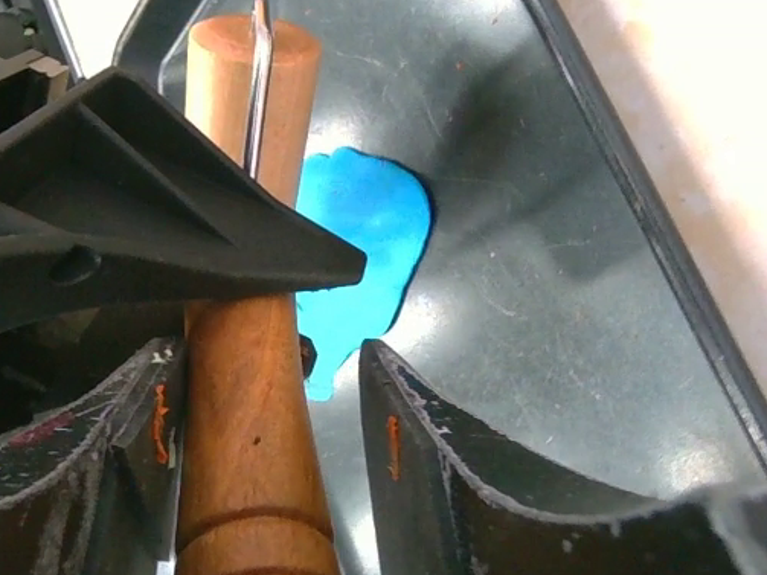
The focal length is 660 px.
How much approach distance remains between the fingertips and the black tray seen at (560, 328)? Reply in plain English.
The approach-axis offset between the TCP and the black tray is 4.2 cm.
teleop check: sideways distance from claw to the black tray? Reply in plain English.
The left-right offset of the black tray with respect to the end effector is 9.4 cm right.
